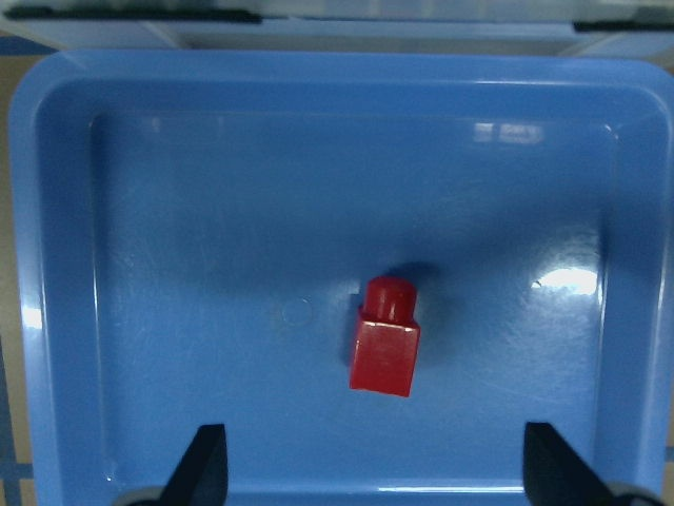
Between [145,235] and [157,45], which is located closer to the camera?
[157,45]

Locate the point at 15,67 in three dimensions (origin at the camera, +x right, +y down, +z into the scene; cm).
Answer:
(-17.1, -9.7, 25.4)

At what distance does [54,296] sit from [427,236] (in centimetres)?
19.8

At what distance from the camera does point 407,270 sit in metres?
0.27

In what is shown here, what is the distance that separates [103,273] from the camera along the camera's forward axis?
26.9 centimetres

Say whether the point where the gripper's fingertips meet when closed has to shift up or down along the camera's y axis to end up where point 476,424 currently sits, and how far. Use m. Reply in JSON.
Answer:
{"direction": "down", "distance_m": 0.041}

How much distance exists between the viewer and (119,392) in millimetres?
277

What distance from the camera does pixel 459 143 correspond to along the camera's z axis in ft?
0.86

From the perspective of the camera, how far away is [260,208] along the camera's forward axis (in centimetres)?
26.5

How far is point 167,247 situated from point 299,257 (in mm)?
72

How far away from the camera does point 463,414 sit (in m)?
0.28

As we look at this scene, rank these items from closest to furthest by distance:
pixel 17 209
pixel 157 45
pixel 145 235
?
pixel 157 45 < pixel 17 209 < pixel 145 235

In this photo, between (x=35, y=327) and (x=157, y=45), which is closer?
(x=157, y=45)

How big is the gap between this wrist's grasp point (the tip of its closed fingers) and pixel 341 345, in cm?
11.6

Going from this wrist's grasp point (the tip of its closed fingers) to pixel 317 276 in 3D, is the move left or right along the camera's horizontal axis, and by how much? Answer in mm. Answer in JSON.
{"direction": "left", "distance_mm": 25}

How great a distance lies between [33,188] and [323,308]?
0.16m

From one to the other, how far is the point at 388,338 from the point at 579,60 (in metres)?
0.16

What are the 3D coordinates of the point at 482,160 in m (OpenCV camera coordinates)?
(0.076, -0.050, 0.263)

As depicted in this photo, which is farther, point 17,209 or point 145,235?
point 145,235

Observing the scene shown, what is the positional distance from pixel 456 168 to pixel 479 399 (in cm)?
13.2

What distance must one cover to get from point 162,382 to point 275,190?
0.13 metres

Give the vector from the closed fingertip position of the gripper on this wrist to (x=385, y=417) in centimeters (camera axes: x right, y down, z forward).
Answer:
(1.4, 3.7, 12.0)

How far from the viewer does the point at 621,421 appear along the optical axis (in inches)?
10.56

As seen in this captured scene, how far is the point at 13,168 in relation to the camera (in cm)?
23.4

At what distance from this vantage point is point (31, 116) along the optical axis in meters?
0.23

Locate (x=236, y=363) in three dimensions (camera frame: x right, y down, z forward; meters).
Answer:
(-0.060, 0.063, 0.276)

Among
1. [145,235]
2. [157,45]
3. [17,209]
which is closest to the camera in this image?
[157,45]
